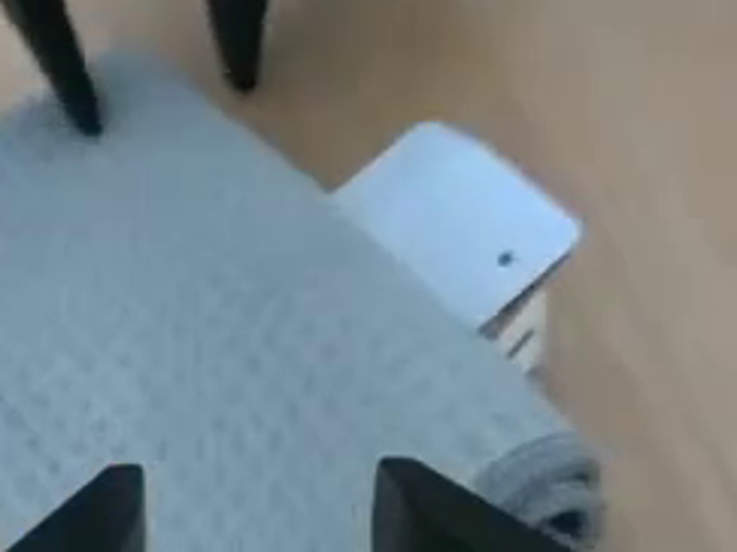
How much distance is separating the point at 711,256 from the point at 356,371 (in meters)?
0.07

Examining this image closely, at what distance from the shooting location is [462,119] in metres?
0.24

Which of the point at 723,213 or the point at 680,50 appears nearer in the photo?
the point at 723,213

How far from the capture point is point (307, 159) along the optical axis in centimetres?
25.0

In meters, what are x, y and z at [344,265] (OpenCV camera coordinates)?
(-0.006, -0.002, 0.206)

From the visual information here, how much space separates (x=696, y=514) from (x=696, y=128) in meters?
0.08

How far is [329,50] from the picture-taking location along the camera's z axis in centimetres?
26.6

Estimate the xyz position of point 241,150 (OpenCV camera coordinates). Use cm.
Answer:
(-3.1, -3.0, 23.9)

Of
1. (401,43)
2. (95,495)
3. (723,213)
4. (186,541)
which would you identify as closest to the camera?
(95,495)

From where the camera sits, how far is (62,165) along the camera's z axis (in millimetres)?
249

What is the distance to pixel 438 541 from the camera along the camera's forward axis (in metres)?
0.09

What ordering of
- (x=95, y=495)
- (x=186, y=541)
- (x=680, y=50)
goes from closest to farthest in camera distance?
(x=95, y=495)
(x=186, y=541)
(x=680, y=50)

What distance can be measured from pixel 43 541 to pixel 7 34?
27.4 centimetres

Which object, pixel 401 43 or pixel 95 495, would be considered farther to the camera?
pixel 401 43

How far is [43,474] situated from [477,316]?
0.10 meters

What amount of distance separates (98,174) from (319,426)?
10.1 cm

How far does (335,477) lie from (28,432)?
0.08 meters

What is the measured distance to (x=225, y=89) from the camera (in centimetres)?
27.1

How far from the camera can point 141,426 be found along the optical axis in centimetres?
20.3

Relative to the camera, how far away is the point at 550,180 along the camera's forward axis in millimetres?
228

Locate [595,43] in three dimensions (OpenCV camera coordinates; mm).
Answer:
(49, -52, 241)

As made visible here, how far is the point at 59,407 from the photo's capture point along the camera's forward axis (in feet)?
0.69
